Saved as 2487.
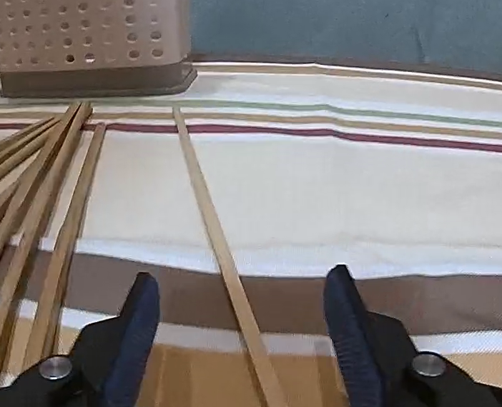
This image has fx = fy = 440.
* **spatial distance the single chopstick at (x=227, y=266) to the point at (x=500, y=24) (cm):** 51.0
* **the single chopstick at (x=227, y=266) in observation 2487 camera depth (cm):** 16.9
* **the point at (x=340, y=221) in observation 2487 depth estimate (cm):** 19.3
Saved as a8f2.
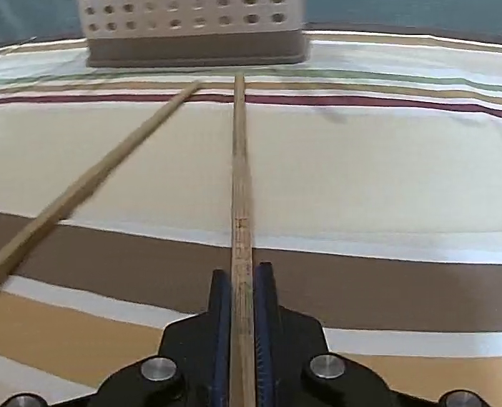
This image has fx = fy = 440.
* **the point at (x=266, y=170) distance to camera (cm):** 19.3
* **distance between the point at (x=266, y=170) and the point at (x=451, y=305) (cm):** 10.0
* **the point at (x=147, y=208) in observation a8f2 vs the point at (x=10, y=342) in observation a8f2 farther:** point at (x=147, y=208) in observation a8f2
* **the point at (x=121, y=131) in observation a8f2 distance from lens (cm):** 23.6
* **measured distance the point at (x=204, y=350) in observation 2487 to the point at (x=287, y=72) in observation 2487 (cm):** 29.8
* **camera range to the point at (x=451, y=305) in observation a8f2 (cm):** 12.4
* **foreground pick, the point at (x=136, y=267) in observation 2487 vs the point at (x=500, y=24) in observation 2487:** point at (x=136, y=267) in observation 2487
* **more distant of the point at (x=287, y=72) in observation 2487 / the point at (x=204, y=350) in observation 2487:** point at (x=287, y=72) in observation 2487
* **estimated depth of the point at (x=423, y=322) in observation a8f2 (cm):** 12.1
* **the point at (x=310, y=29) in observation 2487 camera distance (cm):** 50.9
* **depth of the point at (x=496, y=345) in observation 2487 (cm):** 12.9
